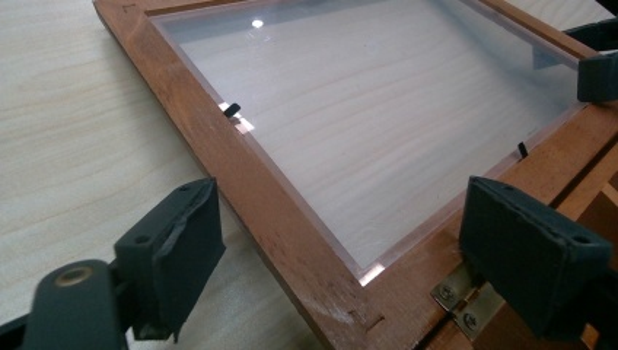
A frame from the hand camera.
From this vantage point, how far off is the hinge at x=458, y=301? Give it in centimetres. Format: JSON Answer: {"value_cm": 8.1}
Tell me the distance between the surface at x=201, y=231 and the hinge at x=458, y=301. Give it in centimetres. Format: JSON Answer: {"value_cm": 6.8}
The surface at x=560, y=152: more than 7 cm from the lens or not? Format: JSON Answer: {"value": true}
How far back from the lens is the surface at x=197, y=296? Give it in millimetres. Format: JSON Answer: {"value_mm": 79}
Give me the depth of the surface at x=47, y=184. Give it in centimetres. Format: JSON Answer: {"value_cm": 12.1}
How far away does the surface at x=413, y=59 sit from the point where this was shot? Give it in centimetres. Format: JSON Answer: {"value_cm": 22.5}
